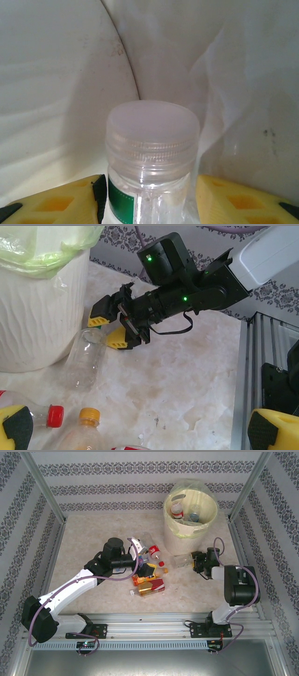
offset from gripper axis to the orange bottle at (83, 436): 7.6 cm to the left, 17.8 cm down
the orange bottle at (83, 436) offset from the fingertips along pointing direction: 13.7 cm
